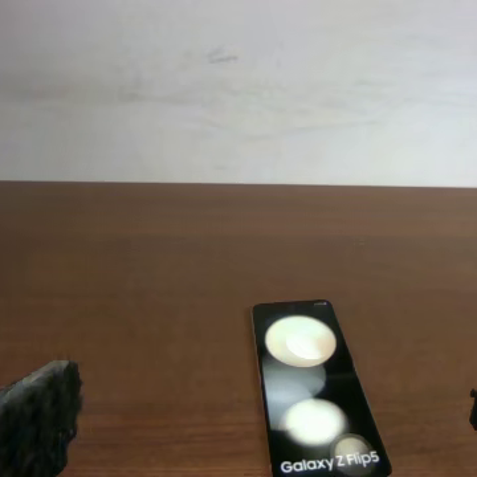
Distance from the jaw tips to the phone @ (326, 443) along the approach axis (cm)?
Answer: 11.0 cm
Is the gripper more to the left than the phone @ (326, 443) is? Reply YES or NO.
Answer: YES
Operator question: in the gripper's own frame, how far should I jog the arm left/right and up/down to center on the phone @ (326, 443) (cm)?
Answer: 2.5 cm right, 15.5 cm down
